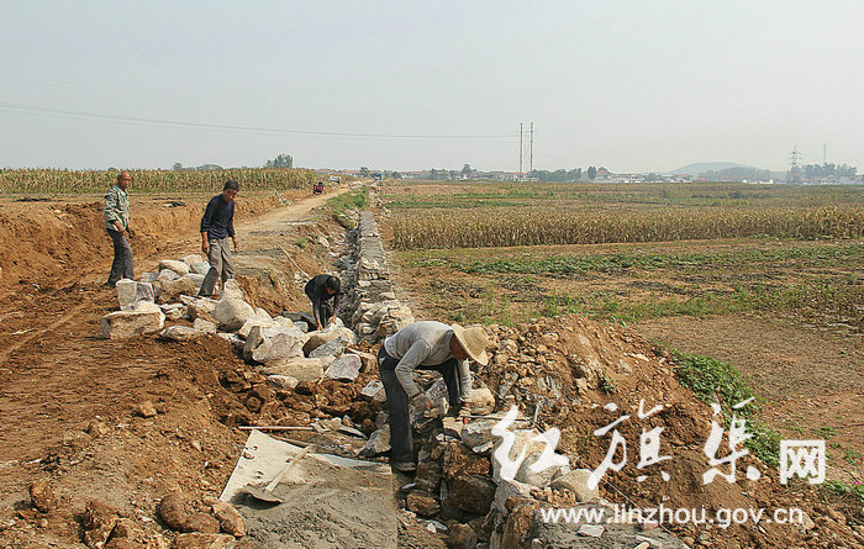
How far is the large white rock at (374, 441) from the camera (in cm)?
487.5
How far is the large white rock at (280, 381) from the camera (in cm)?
582.0
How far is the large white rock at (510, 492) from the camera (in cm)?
375.3
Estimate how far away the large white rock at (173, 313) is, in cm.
710.2
